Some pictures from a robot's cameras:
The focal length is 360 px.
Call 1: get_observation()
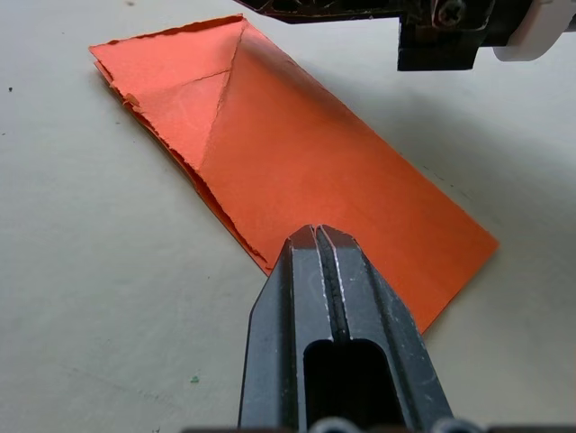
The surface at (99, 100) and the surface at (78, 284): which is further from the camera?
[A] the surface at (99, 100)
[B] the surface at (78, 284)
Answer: [A]
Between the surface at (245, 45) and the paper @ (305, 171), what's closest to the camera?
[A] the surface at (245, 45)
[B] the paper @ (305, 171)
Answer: [B]
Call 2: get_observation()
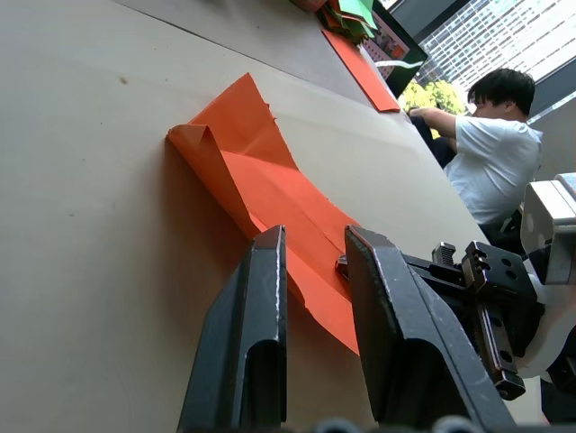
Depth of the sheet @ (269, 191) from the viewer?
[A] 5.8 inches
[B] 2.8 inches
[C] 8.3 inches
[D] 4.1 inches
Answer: [C]
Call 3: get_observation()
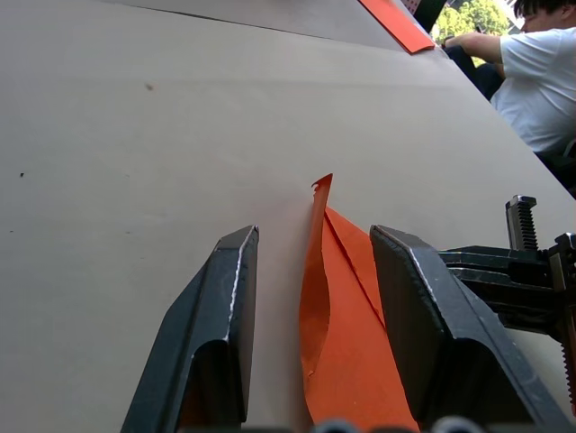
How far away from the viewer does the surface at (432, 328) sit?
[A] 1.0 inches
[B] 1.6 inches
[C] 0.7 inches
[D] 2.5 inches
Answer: [D]
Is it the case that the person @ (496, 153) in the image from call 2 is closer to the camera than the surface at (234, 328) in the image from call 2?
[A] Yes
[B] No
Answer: [B]
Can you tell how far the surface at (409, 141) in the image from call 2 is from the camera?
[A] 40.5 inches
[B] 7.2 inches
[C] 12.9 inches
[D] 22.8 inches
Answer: [D]
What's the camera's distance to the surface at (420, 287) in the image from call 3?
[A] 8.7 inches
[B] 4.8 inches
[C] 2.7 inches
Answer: [C]
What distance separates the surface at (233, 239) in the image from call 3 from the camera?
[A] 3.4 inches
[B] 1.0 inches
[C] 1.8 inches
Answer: [A]
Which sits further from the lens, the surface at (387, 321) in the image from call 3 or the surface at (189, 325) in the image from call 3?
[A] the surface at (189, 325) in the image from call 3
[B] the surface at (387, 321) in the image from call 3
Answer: [B]
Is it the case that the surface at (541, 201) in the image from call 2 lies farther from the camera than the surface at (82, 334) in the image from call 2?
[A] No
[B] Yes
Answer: [B]
